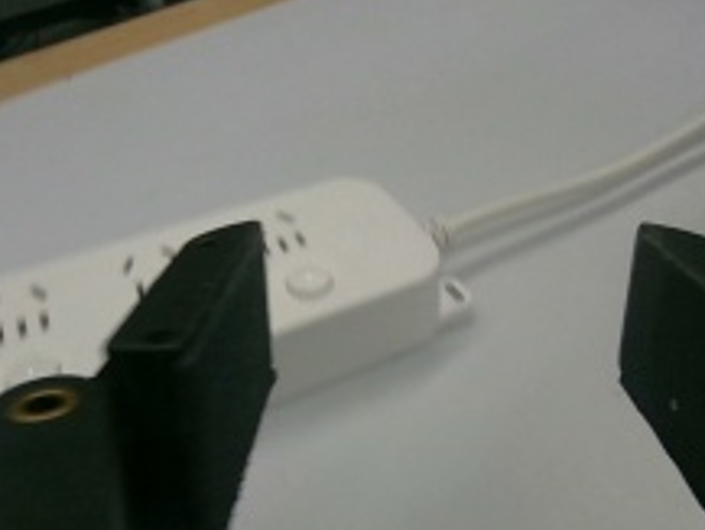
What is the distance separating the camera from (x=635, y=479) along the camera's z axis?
0.195 m

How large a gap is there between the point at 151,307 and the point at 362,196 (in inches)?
7.04

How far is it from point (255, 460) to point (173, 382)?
0.141 meters

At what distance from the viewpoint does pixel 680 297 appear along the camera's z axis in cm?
9.1

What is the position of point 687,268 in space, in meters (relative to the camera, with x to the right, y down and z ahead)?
(0.044, 0.000, 0.090)

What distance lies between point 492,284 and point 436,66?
0.197 meters

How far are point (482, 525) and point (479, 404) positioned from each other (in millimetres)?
43

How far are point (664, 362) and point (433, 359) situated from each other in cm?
14.5

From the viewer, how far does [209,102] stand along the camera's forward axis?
15.47 inches

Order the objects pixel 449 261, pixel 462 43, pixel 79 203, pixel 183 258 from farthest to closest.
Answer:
pixel 462 43, pixel 79 203, pixel 449 261, pixel 183 258

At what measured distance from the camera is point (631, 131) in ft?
1.150

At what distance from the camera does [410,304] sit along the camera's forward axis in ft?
0.744

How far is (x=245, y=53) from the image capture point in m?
0.444

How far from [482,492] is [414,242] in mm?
86

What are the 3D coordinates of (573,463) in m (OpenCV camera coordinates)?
(0.066, 0.059, 0.201)

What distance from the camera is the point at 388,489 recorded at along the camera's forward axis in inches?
7.79

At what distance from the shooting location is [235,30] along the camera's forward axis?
1.549ft

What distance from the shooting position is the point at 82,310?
21.9cm

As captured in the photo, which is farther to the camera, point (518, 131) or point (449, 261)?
point (518, 131)

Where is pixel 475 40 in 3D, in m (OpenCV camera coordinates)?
(0.078, -0.140, 0.445)

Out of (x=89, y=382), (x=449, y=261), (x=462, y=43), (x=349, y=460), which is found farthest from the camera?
(x=462, y=43)

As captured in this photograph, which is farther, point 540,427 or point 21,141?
point 21,141

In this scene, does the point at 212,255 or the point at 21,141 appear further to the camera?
the point at 21,141
